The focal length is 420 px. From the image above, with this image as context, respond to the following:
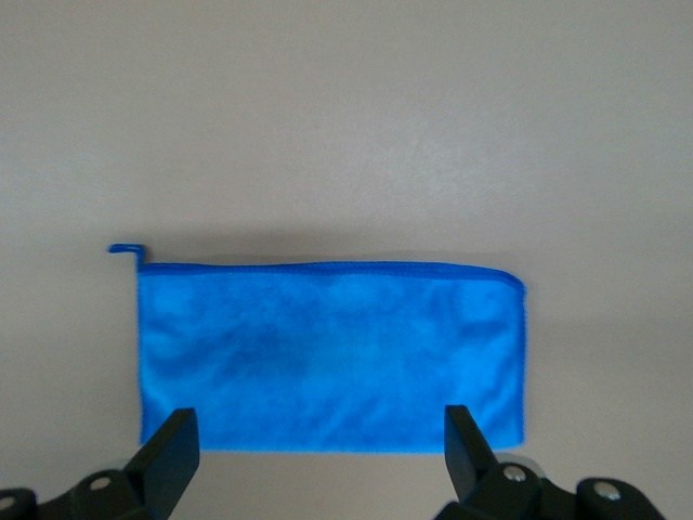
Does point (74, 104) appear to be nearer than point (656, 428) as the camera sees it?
Yes

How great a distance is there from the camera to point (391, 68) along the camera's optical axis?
289mm

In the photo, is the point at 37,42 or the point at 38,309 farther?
the point at 38,309

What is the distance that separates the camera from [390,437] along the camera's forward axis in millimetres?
316

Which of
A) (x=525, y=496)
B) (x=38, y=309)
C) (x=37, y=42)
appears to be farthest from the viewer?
(x=38, y=309)

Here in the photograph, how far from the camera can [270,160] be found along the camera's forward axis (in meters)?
0.298

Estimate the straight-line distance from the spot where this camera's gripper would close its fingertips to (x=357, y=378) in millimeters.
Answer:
151

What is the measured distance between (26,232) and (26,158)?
5.4 centimetres

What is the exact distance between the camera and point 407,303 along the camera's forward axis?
305 mm

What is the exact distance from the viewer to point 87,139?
0.298 meters

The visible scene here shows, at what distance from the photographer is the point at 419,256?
1.004 feet

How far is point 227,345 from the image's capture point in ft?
1.012

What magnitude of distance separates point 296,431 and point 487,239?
202 mm

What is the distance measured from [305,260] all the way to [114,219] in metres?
0.144

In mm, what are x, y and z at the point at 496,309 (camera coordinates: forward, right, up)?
(304, 107, -35)

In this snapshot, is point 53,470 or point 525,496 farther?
point 53,470

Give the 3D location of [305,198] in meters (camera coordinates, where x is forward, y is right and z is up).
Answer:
(0.302, -0.031, 0.045)

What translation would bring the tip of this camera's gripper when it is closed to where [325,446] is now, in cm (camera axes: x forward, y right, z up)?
(15.4, -0.7, -8.1)

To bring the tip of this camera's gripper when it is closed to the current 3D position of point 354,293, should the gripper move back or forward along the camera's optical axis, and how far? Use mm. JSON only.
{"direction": "forward", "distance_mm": 141}

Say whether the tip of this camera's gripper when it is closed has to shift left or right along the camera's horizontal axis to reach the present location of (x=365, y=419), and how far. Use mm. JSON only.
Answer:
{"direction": "right", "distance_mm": 23}

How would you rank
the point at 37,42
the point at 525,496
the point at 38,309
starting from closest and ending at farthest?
the point at 525,496 < the point at 37,42 < the point at 38,309

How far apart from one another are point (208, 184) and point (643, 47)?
1.042 feet

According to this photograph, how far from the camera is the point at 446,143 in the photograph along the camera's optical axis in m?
0.295

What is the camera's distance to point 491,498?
0.311 feet

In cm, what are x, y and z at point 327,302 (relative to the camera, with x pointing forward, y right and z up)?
(30.5, -1.6, -3.0)

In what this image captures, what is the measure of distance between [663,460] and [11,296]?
51.5cm

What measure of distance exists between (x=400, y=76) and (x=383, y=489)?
311mm
